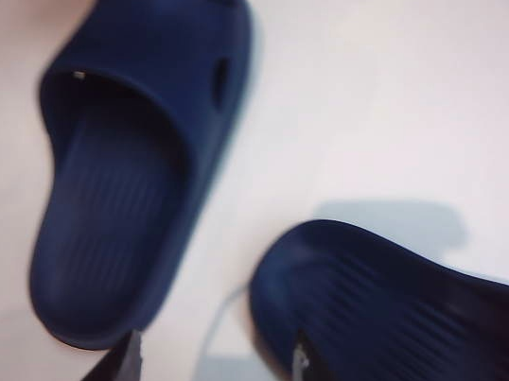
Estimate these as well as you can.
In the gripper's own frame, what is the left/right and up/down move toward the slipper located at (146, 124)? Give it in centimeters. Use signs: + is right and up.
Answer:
[-7.6, -5.0]
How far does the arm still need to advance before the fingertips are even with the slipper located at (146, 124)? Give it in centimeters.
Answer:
21.6
